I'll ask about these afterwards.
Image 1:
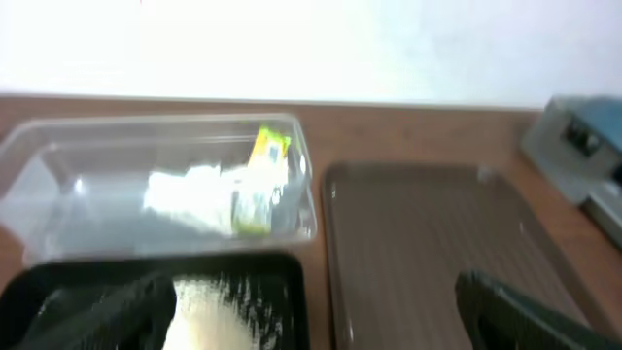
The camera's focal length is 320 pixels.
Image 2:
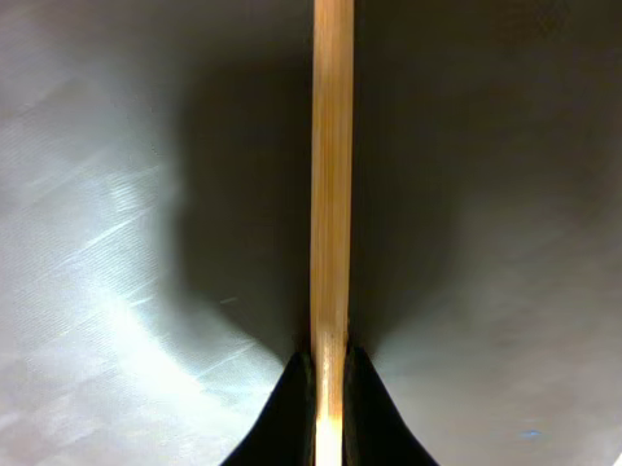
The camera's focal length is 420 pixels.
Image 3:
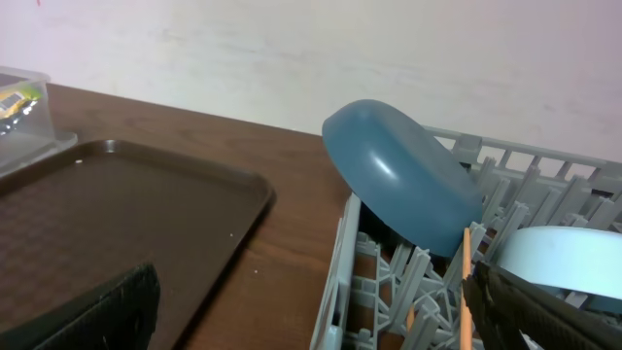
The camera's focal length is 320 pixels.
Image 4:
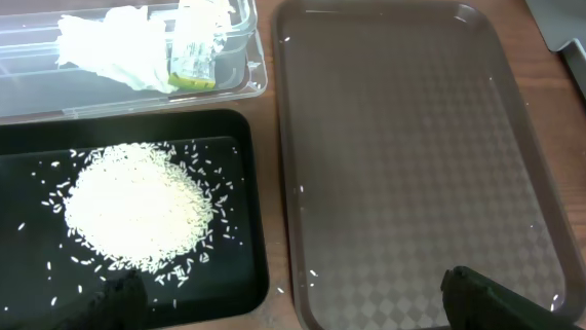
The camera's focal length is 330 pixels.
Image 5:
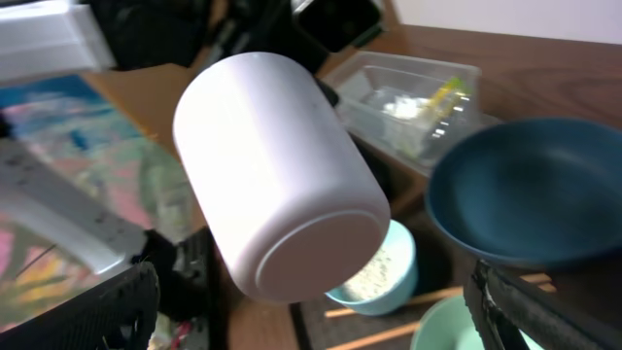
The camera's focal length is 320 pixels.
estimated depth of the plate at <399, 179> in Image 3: 10.5 in
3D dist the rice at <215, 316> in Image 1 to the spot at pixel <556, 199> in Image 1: 20.6 in
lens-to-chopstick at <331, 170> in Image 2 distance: 3.2 in
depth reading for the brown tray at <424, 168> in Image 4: 14.7 in
